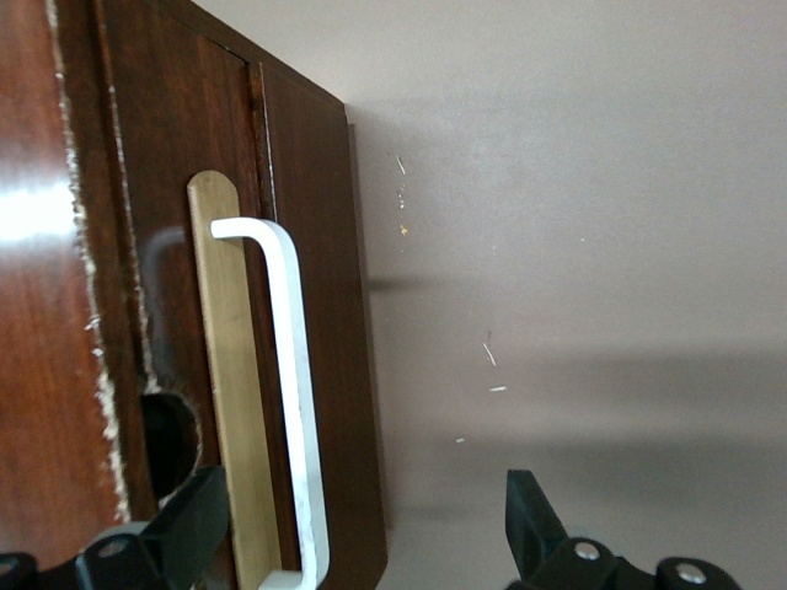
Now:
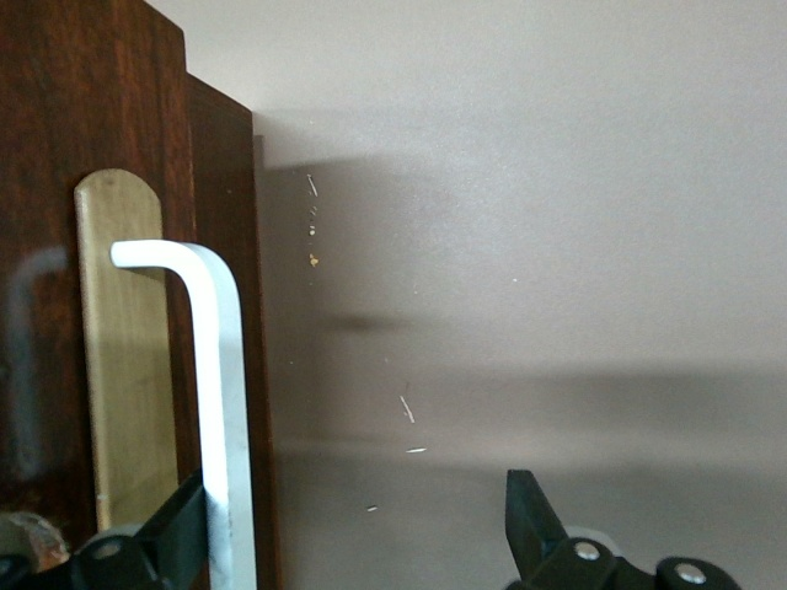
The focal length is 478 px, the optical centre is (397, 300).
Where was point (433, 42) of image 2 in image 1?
[506, 34]
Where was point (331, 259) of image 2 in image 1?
[419, 229]
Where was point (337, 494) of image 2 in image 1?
[430, 427]
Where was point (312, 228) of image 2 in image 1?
[402, 202]
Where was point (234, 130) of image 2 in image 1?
[336, 122]
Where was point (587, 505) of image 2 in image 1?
[647, 428]
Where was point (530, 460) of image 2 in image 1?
[597, 392]
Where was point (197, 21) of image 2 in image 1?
[293, 26]
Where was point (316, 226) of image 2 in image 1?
[405, 201]
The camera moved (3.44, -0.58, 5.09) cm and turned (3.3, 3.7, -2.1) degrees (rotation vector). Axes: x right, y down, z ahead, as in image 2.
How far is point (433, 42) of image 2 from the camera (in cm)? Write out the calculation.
In image 1: (506, 34)
Lens distortion: small
Without the rotation = (506, 34) rotated by (-3.3, -3.7, 2.1) degrees = (480, 75)
Disparity in x = 480 − 433 = 47 px
Pixels from centre = 480 − 397 = 83 px
Depth = (focal length × move right − pixels from centre × move ahead) / disparity = (478 × 3.44 − 83 × 5.09) / 47 = (1644.32 − 422.47) / 47 = 1221.85 / 47 = 26.0 cm
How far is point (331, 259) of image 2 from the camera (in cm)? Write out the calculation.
In image 1: (419, 229)
Lens distortion: small
Without the rotation = (419, 229) rotated by (-3.3, -3.7, 2.1) degrees = (390, 257)
Disparity in x = 390 − 331 = 59 px
Pixels from centre = 390 − 397 = -7 px
Depth = (focal length × move right − pixels from centre × move ahead) / disparity = (478 × 3.44 − (-7) × 5.09) / 59 = (1644.32 − (-35.63)) / 59 = 1679.95 / 59 = 28.5 cm
